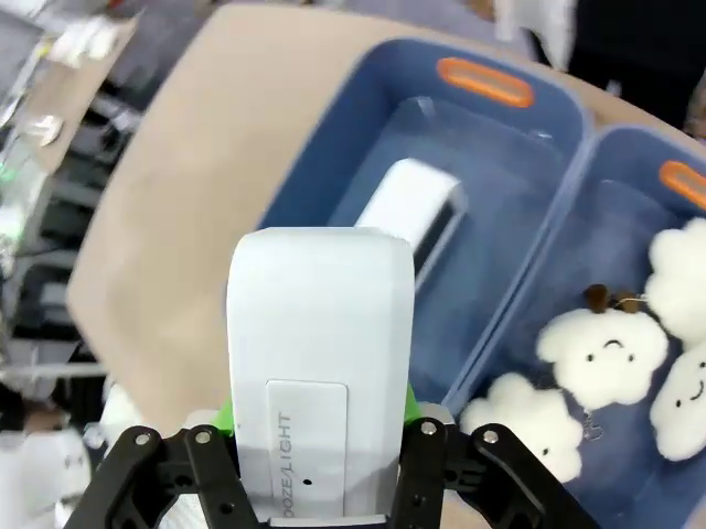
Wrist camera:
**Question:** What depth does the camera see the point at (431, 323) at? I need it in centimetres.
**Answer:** 33.5cm

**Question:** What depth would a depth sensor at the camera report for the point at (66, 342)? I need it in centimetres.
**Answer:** 186.4cm

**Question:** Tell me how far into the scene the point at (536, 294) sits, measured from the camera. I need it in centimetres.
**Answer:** 29.8cm

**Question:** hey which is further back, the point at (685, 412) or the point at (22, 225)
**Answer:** the point at (22, 225)

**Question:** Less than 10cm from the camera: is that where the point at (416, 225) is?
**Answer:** no

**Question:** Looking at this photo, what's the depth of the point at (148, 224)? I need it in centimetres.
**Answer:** 52.4cm

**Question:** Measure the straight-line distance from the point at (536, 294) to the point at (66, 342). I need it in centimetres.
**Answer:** 241.0cm

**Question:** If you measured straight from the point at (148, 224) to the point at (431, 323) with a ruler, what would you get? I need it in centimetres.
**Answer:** 42.4cm

